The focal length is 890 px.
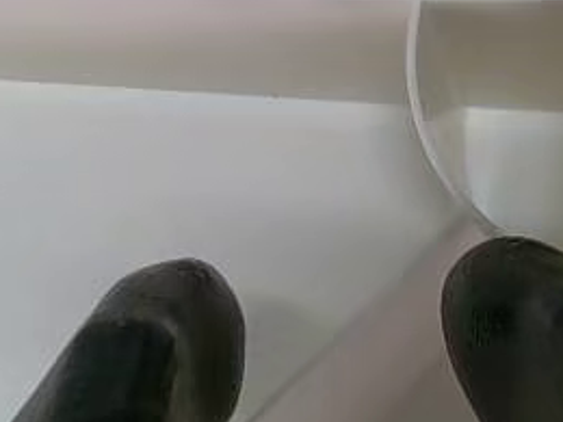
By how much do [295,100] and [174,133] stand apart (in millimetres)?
25

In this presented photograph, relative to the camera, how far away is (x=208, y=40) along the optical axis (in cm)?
15.2

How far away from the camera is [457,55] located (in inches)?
5.30

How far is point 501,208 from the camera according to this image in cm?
13.6

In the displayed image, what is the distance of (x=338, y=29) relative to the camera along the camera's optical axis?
13.8 centimetres

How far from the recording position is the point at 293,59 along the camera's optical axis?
147 millimetres

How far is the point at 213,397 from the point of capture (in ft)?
0.286

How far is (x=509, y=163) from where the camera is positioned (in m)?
0.139

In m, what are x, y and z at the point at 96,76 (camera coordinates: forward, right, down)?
(0.173, -0.037, -0.027)

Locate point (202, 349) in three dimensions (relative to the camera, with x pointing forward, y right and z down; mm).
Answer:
(84, -8, 13)

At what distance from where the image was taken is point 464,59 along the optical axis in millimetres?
135

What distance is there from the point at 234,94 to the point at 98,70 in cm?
3.0

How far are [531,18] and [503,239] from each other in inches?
1.38

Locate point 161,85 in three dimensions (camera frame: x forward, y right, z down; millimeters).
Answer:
(168, -23, -24)

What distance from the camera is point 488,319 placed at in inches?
3.63

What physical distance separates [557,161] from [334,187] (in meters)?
0.036

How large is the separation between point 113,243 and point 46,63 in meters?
0.042
